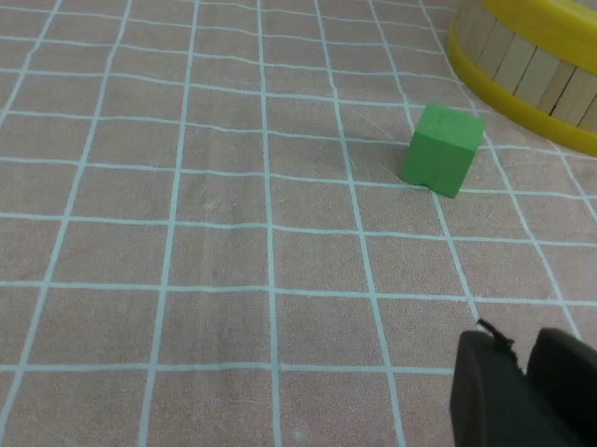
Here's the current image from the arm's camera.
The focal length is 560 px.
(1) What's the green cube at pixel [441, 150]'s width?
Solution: 3.5 cm.
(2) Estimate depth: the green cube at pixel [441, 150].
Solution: 30.9 cm.
